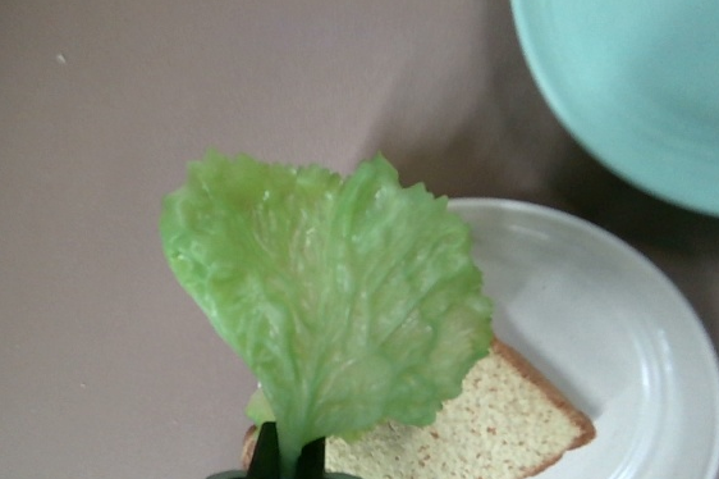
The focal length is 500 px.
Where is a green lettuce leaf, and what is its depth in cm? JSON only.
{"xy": [340, 283], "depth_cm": 14.2}
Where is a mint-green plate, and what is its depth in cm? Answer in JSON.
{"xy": [627, 44], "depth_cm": 18.4}
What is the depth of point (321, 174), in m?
0.148
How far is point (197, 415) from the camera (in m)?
0.294
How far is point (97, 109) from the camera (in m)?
0.260
